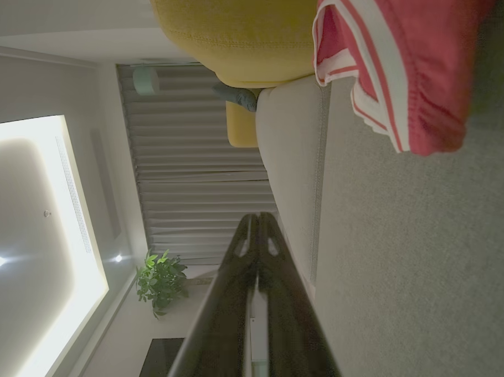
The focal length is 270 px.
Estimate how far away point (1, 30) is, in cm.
158.2
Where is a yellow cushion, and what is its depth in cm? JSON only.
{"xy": [236, 21], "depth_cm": 46.0}
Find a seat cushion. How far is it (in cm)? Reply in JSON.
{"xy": [293, 137], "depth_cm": 75.5}
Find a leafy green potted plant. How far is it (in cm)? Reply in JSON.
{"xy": [160, 276], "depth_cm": 353.9}
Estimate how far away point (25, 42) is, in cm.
185.4
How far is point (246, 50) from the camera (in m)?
0.501
